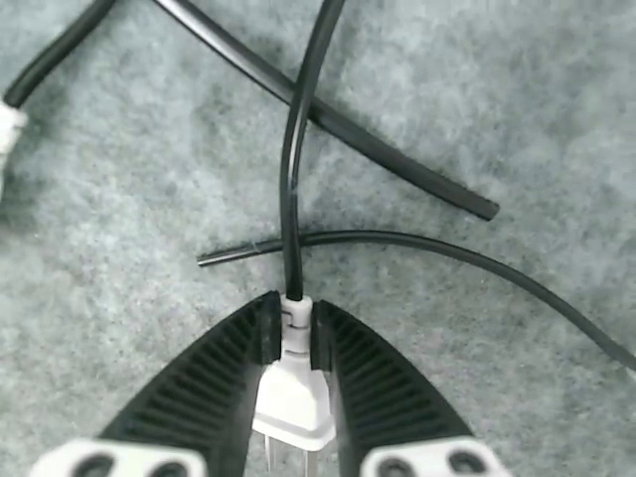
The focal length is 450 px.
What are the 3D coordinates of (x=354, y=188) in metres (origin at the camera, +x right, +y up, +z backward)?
(0.007, 0.013, -0.117)

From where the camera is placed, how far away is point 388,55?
0.11 metres

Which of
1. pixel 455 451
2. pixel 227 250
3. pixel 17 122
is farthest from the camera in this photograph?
pixel 227 250

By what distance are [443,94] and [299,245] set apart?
0.172ft

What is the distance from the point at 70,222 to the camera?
0.385ft

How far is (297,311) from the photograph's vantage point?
119 mm

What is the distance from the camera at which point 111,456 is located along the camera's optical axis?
7.1 cm

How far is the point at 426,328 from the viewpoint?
0.13 meters

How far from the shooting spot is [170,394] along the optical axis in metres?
0.09

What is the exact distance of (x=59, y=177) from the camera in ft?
0.37

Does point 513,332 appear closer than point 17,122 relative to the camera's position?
No

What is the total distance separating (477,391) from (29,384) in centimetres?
13.2

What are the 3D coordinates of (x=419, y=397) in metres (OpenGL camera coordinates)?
(0.018, -0.032, -0.089)

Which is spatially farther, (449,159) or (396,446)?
(449,159)

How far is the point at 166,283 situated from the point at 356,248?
53mm

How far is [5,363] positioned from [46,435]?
26 mm

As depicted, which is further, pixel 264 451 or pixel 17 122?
pixel 264 451

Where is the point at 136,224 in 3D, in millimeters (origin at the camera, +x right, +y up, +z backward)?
(-50, 4, -118)

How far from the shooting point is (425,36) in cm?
10.7

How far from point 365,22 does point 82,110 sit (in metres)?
0.07

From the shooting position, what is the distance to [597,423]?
0.14 metres

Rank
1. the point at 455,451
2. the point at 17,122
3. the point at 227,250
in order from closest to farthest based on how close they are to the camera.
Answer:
1. the point at 455,451
2. the point at 17,122
3. the point at 227,250

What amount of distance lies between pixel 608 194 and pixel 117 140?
0.13 meters
